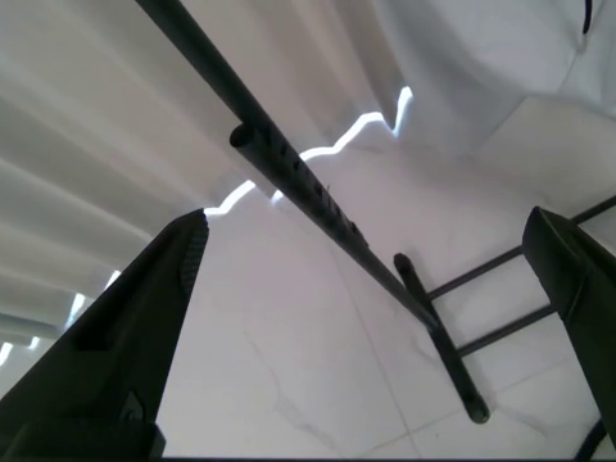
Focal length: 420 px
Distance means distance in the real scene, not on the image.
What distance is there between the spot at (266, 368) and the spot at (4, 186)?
782 mm.

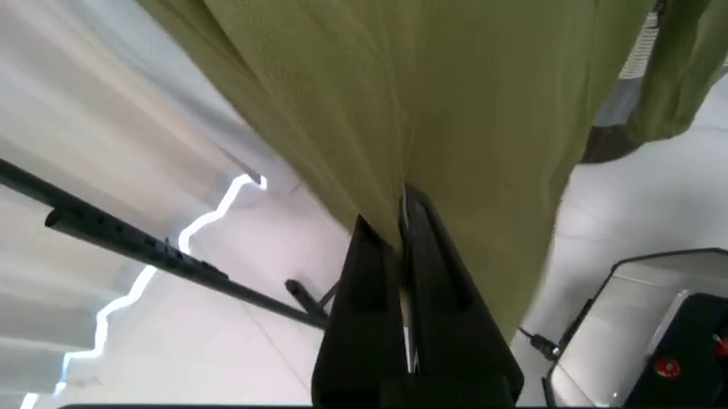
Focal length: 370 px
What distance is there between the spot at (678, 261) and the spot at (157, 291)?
1422 mm.

